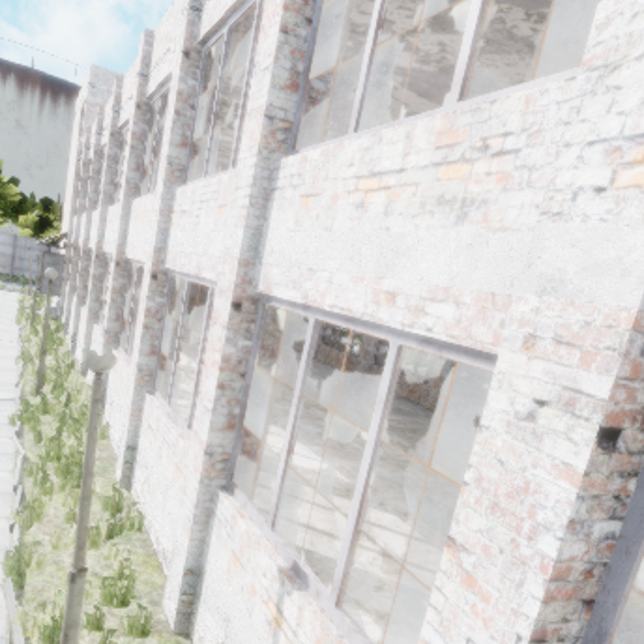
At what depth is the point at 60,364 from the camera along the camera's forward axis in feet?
61.6

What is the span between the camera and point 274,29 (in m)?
6.33

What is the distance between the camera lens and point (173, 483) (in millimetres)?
8043

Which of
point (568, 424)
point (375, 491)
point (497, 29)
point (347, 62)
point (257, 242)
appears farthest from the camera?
point (347, 62)

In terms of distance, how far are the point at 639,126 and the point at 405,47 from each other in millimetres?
8024

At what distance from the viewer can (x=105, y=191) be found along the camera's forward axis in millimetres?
18225

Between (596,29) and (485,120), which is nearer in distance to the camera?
(596,29)

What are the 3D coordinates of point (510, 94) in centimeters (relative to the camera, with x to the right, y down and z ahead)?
(95, -114, 345)

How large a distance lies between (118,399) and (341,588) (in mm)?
9722

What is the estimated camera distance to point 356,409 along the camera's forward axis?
16950mm

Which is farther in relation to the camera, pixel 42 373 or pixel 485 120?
pixel 42 373

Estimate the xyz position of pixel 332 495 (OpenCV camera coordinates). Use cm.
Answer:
(14, 273, 912)

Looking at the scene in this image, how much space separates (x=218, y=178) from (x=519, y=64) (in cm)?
483

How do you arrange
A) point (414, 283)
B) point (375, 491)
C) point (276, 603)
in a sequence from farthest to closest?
point (375, 491), point (276, 603), point (414, 283)

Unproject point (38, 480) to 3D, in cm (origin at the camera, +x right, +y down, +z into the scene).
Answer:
(-496, 276, 974)

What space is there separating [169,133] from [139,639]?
25.6ft

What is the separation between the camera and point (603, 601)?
8.14 ft

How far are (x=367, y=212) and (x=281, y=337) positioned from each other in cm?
243

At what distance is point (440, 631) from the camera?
110 inches

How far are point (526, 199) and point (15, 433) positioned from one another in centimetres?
1188

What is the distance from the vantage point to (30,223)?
59.3 metres

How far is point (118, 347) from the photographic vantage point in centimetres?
1425

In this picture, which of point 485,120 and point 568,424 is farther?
point 485,120
